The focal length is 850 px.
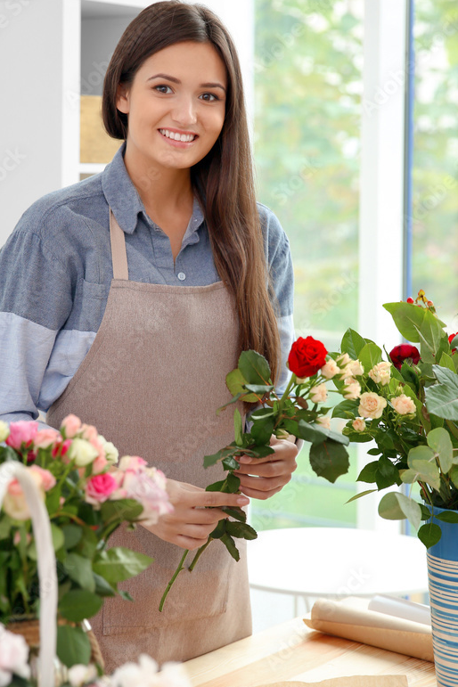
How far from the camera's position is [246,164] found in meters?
1.56

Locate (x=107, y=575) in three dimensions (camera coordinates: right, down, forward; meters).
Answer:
(-0.10, 0.20, 0.72)

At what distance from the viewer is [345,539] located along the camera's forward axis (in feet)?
6.94

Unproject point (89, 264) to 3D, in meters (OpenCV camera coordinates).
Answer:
(-0.23, -0.13, 1.37)

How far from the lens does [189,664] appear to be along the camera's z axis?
49.2 inches

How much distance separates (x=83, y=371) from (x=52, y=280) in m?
0.15

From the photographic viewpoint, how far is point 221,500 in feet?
3.96

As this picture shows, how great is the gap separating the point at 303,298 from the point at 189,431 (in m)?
2.36

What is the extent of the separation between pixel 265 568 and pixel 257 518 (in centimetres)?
184

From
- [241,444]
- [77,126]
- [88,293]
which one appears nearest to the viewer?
[241,444]

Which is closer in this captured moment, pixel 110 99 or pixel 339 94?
pixel 110 99

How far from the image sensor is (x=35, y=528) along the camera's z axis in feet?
1.98

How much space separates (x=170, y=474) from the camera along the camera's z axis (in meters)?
1.43

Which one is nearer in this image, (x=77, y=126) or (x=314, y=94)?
(x=77, y=126)

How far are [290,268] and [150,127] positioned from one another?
1.47 ft

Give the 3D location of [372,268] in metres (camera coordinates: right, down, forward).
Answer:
(0.52, -0.27, 3.09)

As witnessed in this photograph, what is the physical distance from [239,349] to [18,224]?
1.42 feet

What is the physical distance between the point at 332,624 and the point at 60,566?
0.72m

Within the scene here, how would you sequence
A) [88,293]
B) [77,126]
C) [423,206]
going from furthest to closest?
[423,206]
[77,126]
[88,293]

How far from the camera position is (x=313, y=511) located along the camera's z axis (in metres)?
3.75

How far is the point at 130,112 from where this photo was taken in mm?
1430

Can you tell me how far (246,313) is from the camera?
1481mm

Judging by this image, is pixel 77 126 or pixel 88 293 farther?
pixel 77 126
